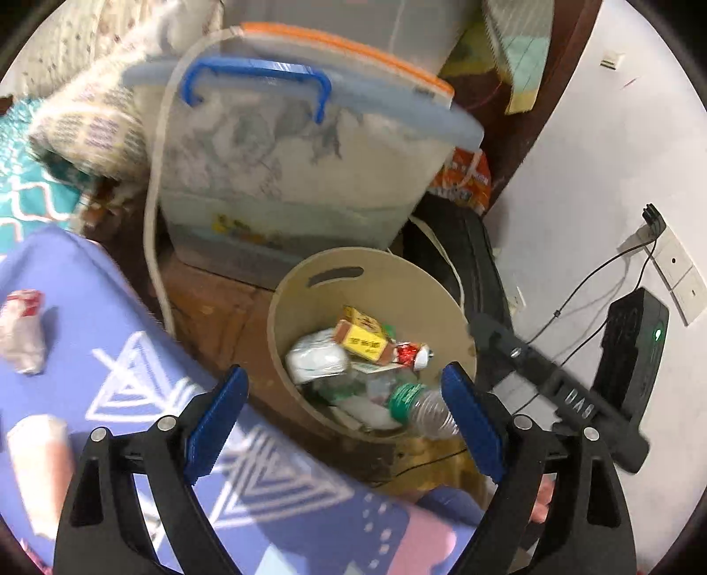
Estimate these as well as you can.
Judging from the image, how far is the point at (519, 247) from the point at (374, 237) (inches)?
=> I'd say 27.9 in.
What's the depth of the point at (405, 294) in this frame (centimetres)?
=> Somewhere near 33.9 cm.
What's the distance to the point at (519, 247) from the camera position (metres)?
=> Depth: 0.790 m.
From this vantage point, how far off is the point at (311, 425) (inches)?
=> The depth is 15.1 in.
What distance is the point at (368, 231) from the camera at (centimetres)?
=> 35.6 cm or so.
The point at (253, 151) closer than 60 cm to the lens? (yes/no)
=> yes
